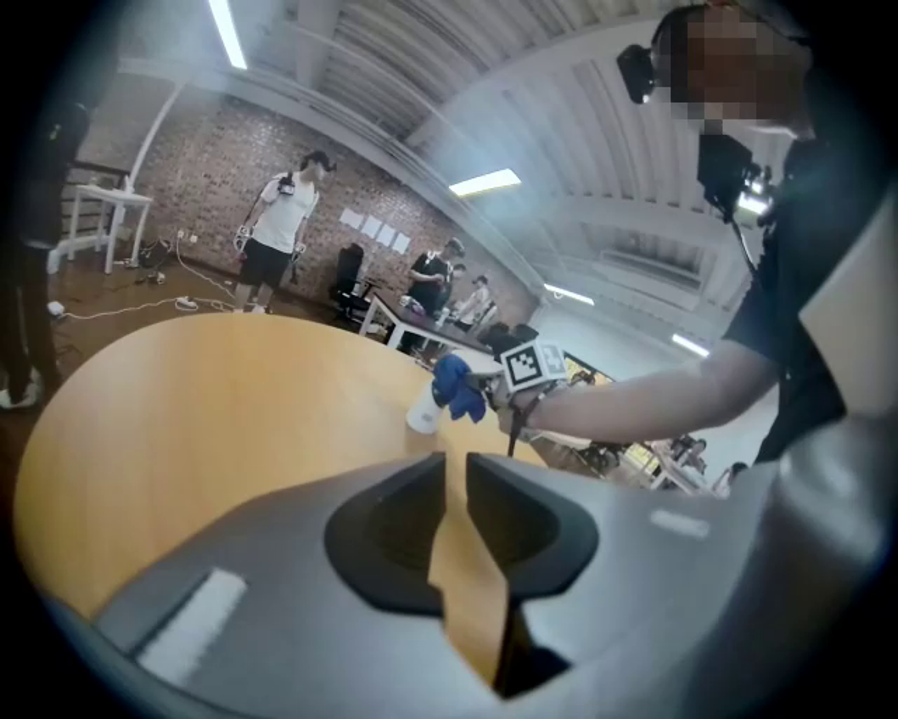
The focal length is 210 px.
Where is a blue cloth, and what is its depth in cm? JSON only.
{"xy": [451, 391], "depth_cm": 41.5}
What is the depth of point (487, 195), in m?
2.902
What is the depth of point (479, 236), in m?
3.721
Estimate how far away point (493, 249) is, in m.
3.993
